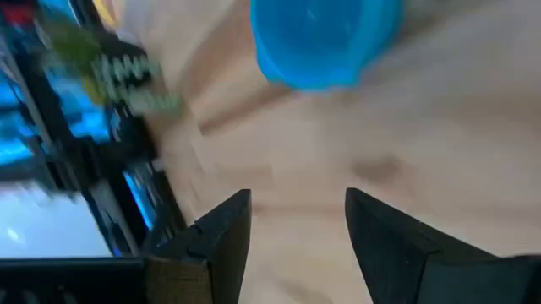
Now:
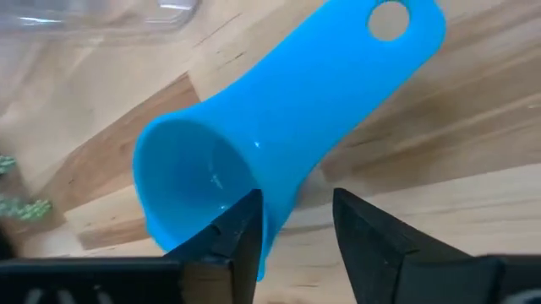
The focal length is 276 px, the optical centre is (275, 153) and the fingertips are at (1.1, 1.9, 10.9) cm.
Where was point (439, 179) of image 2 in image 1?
out of view
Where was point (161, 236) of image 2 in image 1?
[276, 72]
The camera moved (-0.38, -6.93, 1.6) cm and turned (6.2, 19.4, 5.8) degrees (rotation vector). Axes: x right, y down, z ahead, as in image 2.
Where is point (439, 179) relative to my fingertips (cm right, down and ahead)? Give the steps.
Match in image 1: out of view, so can't triangulate
Depth ≈ 10.6 cm
Right of the camera = (x - centre x) × depth / focal length = (439 - 275) × 10.6 / 276 = 6.3 cm
Down from the camera = (y - centre y) × depth / focal length = (179 - 153) × 10.6 / 276 = 1.0 cm
From the fingertips = (right, down, depth) - fingertips = (6.3, 1.0, 10.6) - (1.1, 1.9, 10.9) = (5.2, -0.9, -0.3) cm
Between the fingers? no
